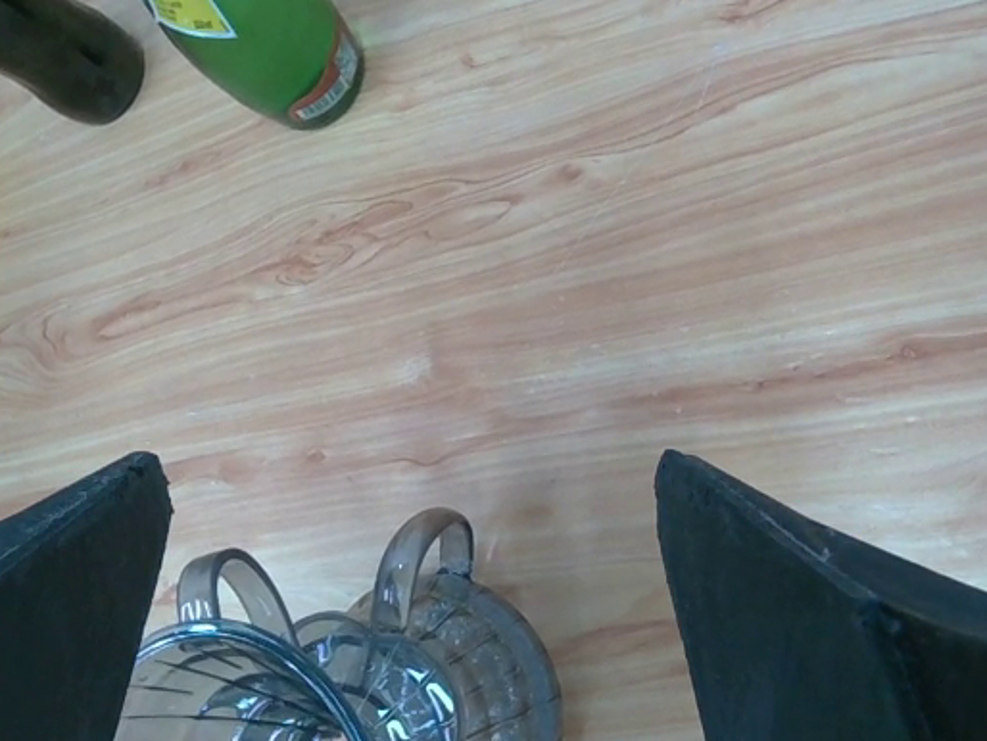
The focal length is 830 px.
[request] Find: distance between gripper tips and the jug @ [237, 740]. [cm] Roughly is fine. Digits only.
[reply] 16
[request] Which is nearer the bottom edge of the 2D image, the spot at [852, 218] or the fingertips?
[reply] the fingertips
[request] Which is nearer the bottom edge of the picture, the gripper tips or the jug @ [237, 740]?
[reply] the jug @ [237, 740]
